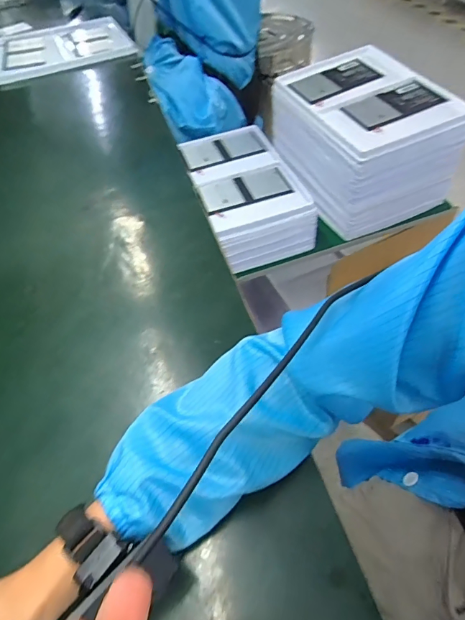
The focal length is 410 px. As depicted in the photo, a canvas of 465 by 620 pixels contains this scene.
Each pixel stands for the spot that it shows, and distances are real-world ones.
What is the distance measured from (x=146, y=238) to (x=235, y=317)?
6.85 inches

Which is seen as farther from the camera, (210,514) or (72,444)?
(72,444)

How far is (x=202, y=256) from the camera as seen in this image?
516 millimetres

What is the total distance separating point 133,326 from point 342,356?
0.881ft

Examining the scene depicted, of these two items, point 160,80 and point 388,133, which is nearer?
point 388,133

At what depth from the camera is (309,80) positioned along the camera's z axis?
83.7 centimetres

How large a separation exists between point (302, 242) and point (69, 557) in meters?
0.659

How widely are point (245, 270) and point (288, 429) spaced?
0.492 meters

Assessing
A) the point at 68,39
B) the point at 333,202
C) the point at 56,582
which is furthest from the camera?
the point at 68,39

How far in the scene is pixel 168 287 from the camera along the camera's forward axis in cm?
49.5

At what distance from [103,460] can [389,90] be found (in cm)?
81.6

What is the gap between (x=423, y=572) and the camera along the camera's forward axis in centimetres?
46.0

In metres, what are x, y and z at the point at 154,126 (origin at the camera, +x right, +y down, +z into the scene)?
(-0.155, -0.367, 0.802)

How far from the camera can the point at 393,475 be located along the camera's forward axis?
1.779 feet

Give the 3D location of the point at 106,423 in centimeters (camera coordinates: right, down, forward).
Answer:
(-12.4, 11.1, 40.2)

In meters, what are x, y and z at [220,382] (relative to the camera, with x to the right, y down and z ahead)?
(-0.010, 0.060, 0.337)

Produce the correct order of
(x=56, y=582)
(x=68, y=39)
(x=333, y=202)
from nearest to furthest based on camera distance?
(x=56, y=582)
(x=333, y=202)
(x=68, y=39)

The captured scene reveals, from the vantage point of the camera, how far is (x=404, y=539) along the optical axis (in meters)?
0.477

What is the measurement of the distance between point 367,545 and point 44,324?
46.4 centimetres

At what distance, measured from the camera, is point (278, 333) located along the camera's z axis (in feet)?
1.178

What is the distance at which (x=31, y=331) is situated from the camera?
1.525ft

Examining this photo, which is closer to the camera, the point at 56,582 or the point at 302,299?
the point at 56,582

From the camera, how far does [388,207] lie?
796mm
